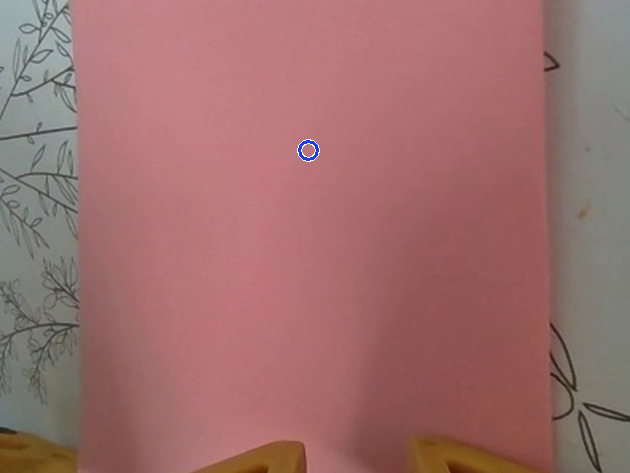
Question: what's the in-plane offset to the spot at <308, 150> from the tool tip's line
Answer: 0.008m left / 0.042m up

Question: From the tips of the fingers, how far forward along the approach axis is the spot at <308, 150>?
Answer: 0.023m

